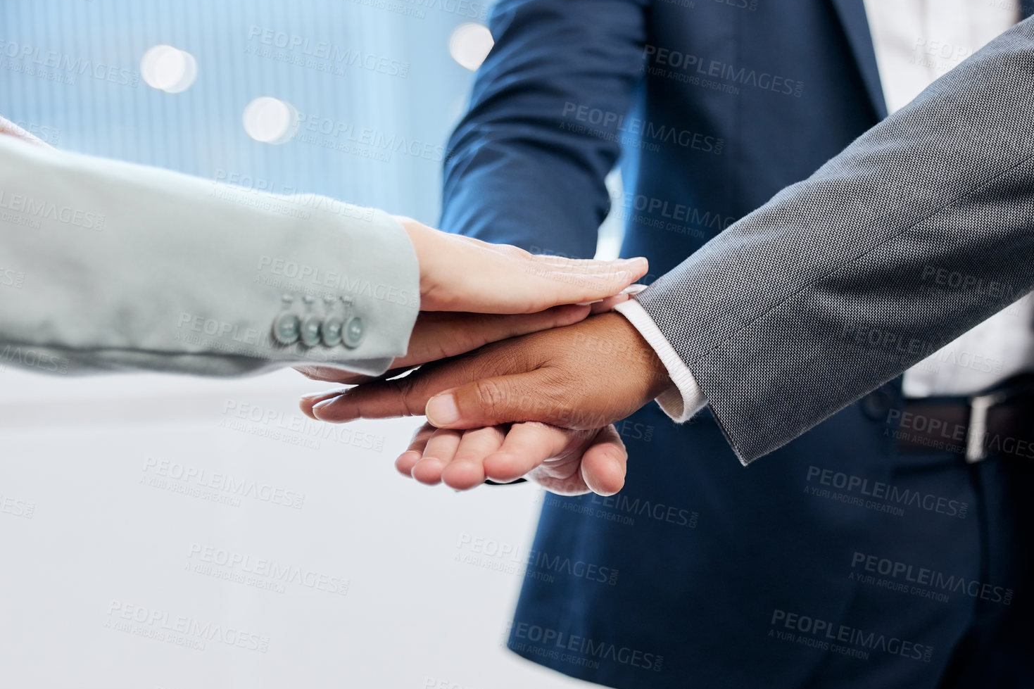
the belt buckle near x=980, y=424 depth value: 699 mm
